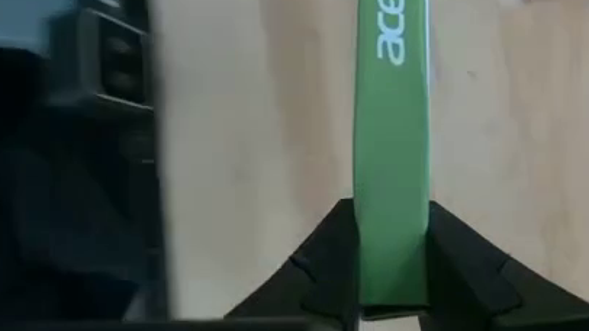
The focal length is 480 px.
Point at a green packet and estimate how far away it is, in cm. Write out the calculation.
Pixel: (390, 90)
Endpoints: (356, 97), (427, 97)
Size in pixels = 427 - 356 = 71 px
Real size ≈ 1.5 cm
Distance from the camera = focal length * real size / size in pixels = 480 * 1.5 / 71 = 10.1 cm
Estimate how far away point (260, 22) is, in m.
0.255
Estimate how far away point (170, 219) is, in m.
0.249
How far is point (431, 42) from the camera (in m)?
0.237
